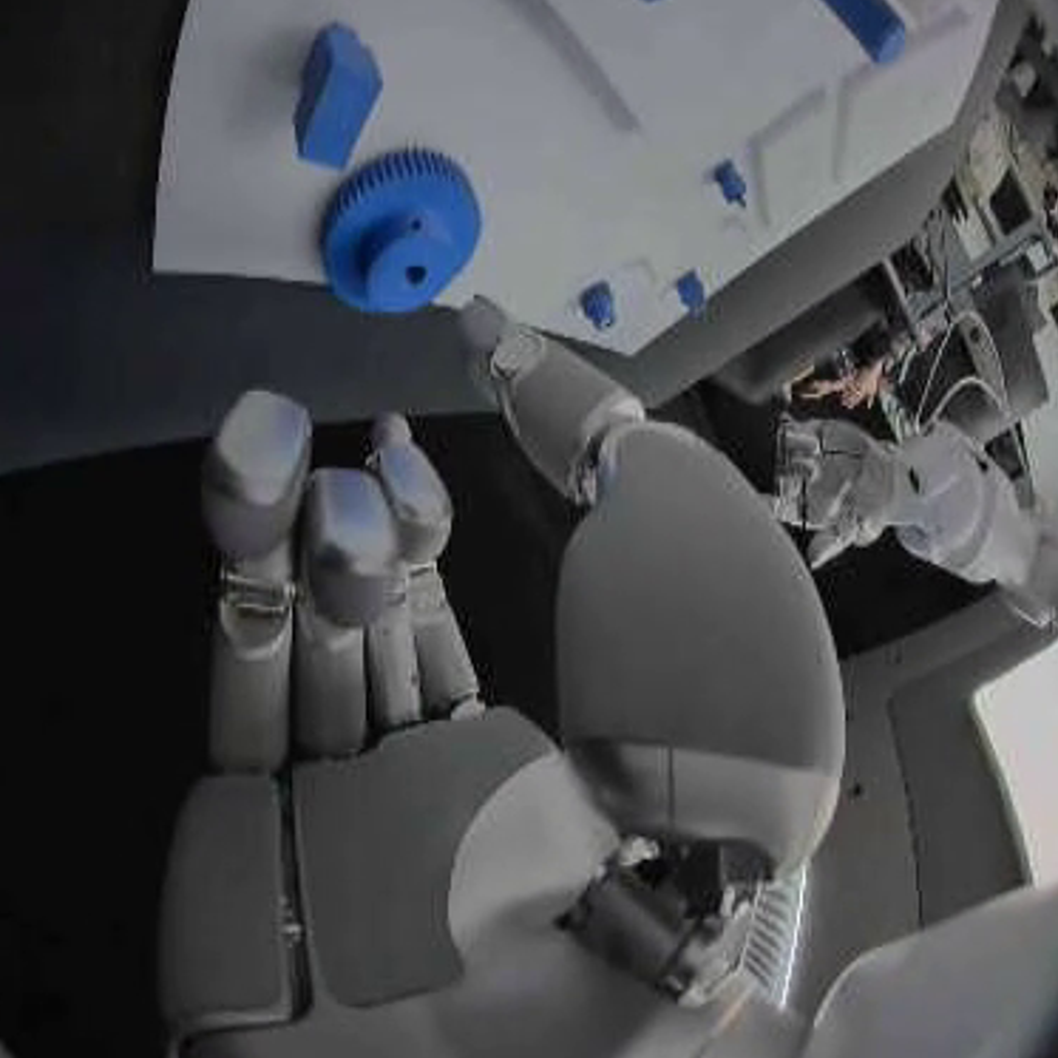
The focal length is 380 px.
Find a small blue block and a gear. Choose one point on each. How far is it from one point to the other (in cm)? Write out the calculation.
Small blue block: at (336, 92), depth ~ 6.0 cm
Gear: at (404, 231), depth ~ 11.8 cm
Difference in the image plane ~ 0.5 cm
Depth difference = 11.8 - 6.0 = 5.8 cm
Total distance = sqrt(difference in the image plane**2 + depth difference**2) = sqrt(0.5**2 + 5.8**2) = 5.8 cm
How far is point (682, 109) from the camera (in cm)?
11.7
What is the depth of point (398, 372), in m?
0.23
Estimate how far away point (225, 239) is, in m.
0.10
